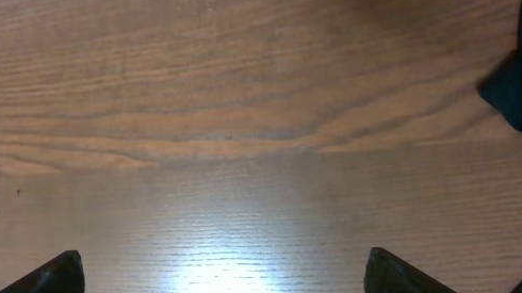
- In the wrist camera image, what side-to-side and up-down translation aligns the tool tip with the small dark cloth at (521, 88) in centimeters?
- Right by 21.2 centimetres, up by 1.0 centimetres
- Would a 30 centimetres advance of the TCP along its approach vector fall short of the small dark cloth at (521, 88)?
- No
